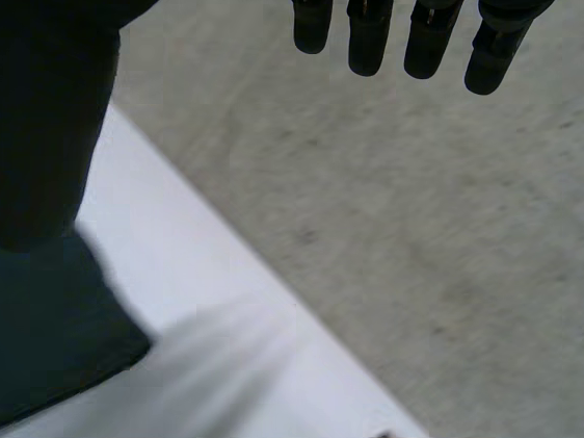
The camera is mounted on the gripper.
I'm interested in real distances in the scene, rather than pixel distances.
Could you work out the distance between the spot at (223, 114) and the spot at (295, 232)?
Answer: 19.4 cm.
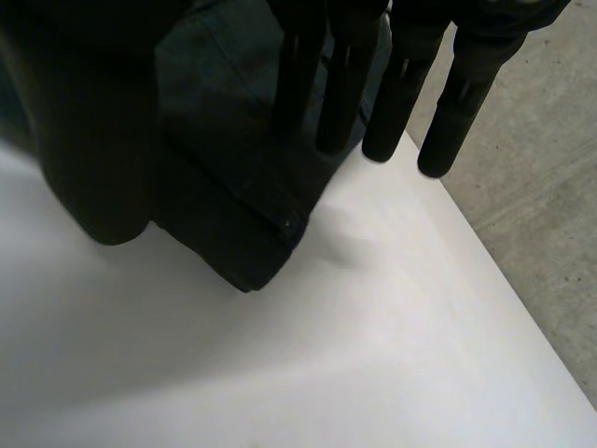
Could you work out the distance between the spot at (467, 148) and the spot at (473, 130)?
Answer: 2.8 cm.
